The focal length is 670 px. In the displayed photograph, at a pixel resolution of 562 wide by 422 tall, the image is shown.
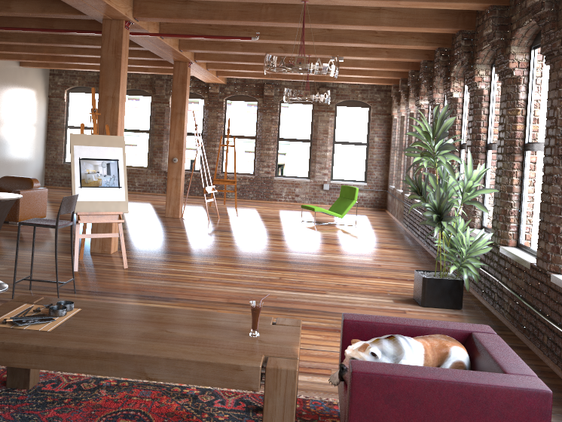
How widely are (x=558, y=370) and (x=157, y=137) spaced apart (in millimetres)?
14116

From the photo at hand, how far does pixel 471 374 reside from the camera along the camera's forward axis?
314 cm

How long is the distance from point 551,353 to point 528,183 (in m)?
1.89

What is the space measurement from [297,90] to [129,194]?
26.7ft

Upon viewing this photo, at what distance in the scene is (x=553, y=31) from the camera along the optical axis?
17.8 feet

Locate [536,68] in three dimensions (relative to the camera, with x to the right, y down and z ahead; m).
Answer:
(2.50, -1.41, 6.63)

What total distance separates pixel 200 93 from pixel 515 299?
12709mm

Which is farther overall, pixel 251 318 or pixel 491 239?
pixel 491 239

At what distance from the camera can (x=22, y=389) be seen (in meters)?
4.03

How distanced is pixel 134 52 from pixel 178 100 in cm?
131

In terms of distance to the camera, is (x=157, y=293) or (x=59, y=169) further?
(x=59, y=169)

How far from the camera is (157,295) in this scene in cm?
672

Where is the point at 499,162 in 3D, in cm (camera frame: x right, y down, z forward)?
(226, -51, 705)

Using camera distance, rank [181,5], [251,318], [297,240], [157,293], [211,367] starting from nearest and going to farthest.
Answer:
[211,367] → [251,318] → [157,293] → [181,5] → [297,240]

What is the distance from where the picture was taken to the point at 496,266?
7044 mm

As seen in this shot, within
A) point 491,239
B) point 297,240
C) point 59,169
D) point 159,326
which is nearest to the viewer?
point 159,326

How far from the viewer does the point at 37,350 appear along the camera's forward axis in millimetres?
3217

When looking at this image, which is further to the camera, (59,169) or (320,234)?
(59,169)

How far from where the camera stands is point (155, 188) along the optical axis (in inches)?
709

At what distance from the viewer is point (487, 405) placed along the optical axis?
3035mm

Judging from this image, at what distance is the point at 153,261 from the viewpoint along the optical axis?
845cm

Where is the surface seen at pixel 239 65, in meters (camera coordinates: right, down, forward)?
(-0.90, -3.15, 14.22)

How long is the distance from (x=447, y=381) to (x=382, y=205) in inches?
584
